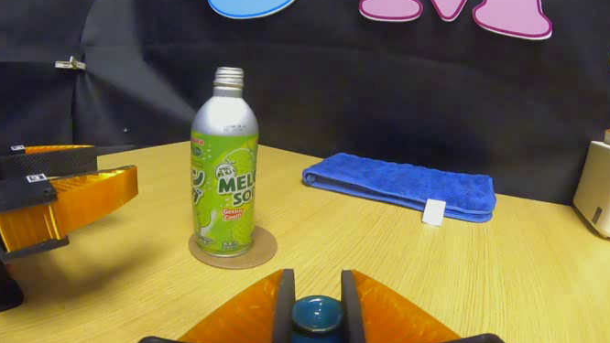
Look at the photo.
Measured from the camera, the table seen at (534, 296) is 21.7 cm away.
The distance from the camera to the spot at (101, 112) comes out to 74.3 cm.
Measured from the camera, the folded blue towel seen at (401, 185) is 53.3 cm away.
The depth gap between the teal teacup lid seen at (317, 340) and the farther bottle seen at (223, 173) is 16.8 cm.
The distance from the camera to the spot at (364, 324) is 9.3 cm.
